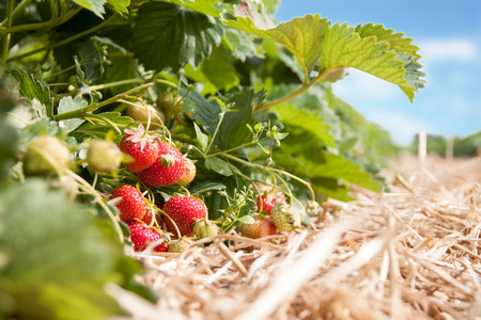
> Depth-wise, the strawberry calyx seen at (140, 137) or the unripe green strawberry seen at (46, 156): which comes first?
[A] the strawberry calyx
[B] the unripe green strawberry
[B] the unripe green strawberry
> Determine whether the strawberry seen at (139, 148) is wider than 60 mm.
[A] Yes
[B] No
[B] No
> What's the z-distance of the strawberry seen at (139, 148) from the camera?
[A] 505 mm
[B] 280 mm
[A] 505 mm
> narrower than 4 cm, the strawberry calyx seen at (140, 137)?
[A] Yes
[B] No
[A] Yes
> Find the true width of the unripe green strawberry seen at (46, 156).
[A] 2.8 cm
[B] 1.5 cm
[A] 2.8 cm
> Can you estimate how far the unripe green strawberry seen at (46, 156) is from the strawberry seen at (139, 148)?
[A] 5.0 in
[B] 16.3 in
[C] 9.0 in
[A] 5.0 in
